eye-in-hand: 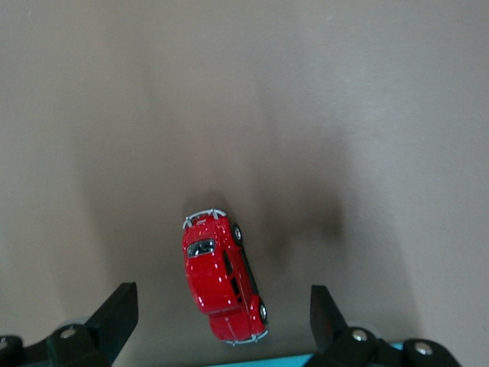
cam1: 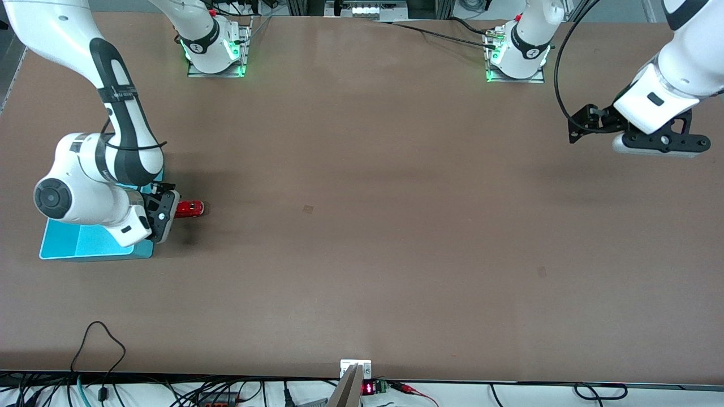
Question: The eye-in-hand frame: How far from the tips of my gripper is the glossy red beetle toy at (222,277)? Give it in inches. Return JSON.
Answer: {"value_in": 1.8}

